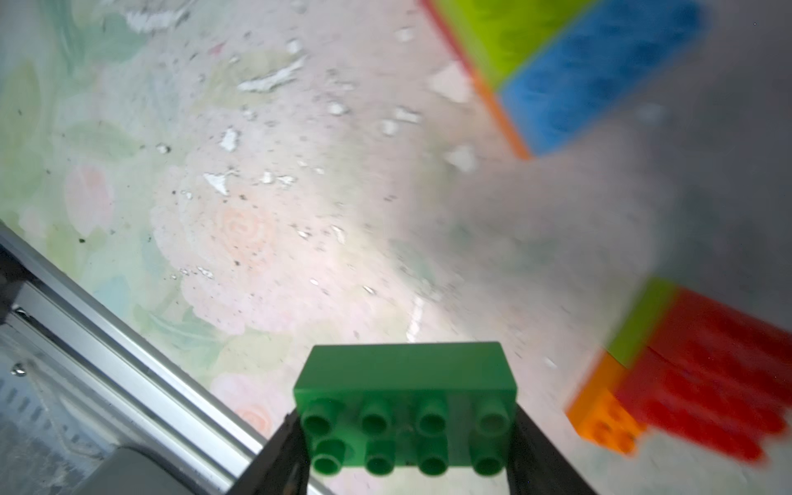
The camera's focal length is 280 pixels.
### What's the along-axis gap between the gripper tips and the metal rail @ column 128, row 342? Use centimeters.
Approximately 8.3 centimeters

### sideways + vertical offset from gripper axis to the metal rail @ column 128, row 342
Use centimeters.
Left 19.0 centimeters, down 4.9 centimeters

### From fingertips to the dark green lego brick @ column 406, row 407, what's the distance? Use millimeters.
Approximately 23 millimeters

